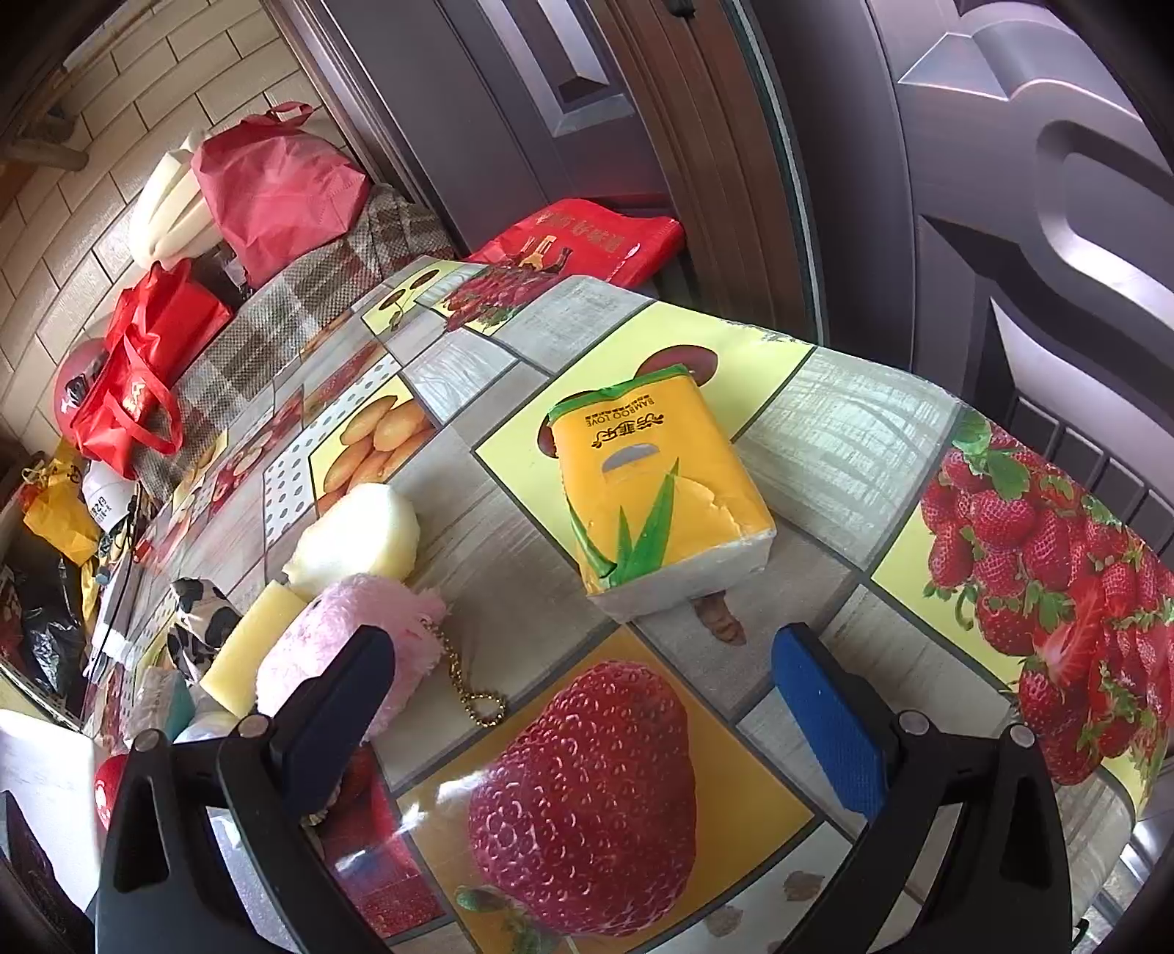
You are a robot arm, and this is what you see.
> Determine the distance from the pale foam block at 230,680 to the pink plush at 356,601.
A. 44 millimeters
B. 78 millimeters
B.
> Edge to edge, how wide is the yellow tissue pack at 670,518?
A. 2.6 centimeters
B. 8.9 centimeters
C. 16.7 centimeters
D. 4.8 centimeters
D.
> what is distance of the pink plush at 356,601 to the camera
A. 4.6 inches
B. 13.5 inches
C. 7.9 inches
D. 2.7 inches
A.
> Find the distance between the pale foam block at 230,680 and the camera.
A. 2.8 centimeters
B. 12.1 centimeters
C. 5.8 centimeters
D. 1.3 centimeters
B.
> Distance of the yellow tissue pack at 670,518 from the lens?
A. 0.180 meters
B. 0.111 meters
B.
